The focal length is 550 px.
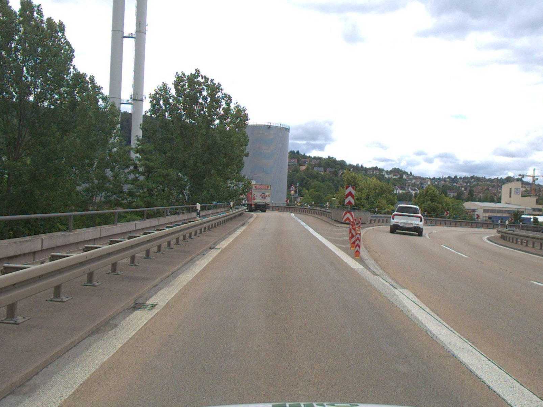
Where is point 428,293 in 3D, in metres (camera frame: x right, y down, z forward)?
(2.71, 1.47, 9.38)

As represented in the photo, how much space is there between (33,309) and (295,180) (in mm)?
67534

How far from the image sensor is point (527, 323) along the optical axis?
726 centimetres

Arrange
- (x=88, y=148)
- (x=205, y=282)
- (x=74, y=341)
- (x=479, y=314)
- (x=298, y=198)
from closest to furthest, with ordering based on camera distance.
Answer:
(x=74, y=341)
(x=479, y=314)
(x=205, y=282)
(x=88, y=148)
(x=298, y=198)

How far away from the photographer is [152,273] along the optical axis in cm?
1051

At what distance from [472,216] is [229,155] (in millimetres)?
36996

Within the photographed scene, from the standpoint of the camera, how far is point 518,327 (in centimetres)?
696

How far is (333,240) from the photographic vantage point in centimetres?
2189

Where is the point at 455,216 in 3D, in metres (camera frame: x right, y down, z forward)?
(21.53, 1.51, 63.61)

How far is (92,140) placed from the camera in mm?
41107

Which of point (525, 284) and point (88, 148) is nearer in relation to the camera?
point (525, 284)

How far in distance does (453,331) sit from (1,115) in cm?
4572

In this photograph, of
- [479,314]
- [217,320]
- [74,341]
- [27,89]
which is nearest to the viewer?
[74,341]

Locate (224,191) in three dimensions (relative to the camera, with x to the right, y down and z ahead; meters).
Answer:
(-3.92, -0.96, 45.86)

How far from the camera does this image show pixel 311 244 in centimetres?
1962

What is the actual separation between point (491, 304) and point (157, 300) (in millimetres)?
5231

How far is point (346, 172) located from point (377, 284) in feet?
179

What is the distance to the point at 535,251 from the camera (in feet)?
77.8

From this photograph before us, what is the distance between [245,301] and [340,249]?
9.71 metres

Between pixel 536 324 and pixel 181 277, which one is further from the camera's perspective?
pixel 181 277

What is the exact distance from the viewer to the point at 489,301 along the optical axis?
8.92 meters

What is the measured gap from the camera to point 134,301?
7995mm

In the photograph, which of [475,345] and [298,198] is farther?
[298,198]
